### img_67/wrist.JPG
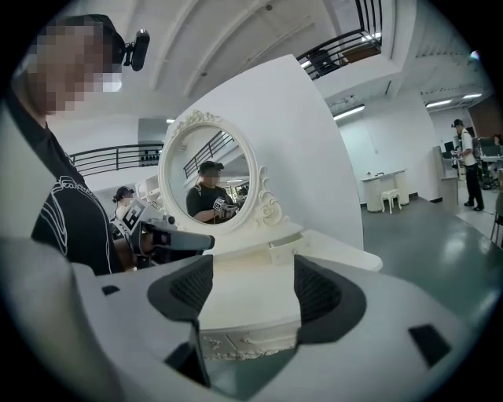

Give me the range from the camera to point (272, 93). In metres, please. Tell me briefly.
That's 0.672 meters.

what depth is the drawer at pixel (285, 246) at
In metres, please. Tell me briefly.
Approximately 0.410 meters.

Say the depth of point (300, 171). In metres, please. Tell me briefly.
Close to 0.674 meters.

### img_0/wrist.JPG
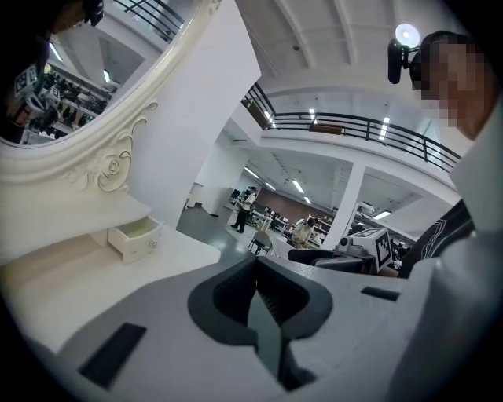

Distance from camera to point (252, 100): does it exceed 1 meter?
Yep.

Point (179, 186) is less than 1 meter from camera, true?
Yep.

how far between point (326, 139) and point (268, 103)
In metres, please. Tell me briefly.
Roughly 2.060 meters in a straight line.

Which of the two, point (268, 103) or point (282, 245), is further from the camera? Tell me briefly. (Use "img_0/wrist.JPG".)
Point (268, 103), by depth.

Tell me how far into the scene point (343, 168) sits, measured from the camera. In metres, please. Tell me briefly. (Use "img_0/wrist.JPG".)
Point (343, 168) sits about 2.030 meters away.

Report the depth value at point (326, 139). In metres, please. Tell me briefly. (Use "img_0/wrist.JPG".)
Around 1.939 meters.

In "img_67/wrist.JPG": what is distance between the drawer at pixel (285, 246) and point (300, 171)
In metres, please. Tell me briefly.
It's about 0.462 meters.

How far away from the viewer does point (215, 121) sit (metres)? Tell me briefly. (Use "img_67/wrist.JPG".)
Roughly 0.570 meters from the viewpoint.

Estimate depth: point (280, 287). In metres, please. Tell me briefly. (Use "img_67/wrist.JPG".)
0.306 meters.

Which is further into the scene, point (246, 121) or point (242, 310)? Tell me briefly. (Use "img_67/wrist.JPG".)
Point (246, 121), I'd say.

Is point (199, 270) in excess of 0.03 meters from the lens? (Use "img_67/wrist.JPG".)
Yep.

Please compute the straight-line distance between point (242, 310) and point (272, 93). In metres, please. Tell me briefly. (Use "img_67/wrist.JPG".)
About 1.157 meters, straight-line.

